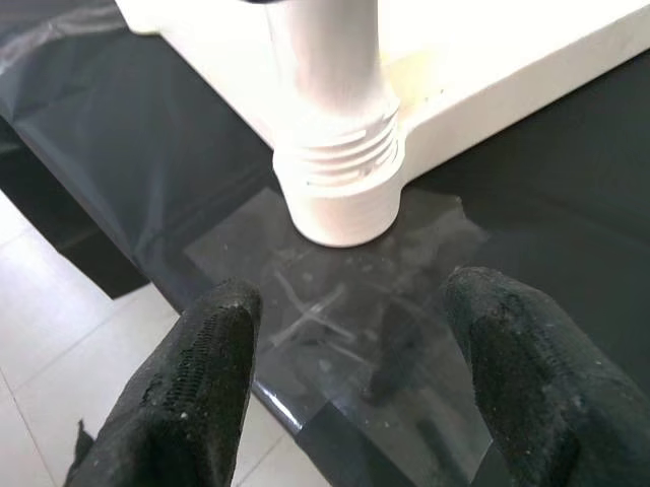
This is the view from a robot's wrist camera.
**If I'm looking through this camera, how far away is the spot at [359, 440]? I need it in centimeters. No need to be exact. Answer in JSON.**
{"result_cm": 18}

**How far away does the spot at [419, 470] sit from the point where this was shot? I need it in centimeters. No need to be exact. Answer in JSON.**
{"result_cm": 17}

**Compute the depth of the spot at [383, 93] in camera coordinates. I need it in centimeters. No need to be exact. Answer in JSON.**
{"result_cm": 17}

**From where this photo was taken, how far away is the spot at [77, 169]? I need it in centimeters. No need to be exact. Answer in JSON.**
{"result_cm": 30}

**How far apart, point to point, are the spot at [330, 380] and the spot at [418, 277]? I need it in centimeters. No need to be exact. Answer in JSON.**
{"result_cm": 7}

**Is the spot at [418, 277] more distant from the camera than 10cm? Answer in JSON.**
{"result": true}

